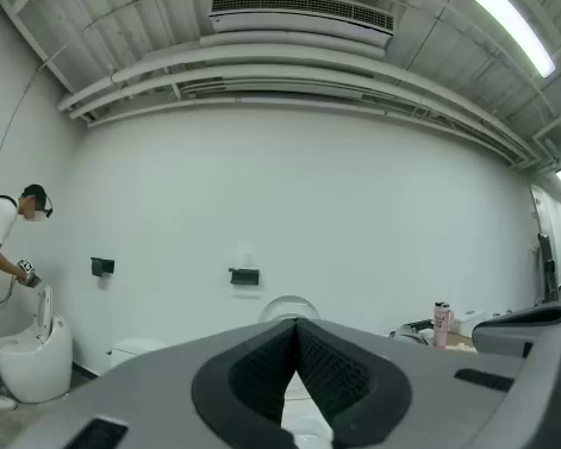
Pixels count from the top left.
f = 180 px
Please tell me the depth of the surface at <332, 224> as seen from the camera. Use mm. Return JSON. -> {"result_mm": 1175}
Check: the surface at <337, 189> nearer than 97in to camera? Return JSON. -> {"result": true}
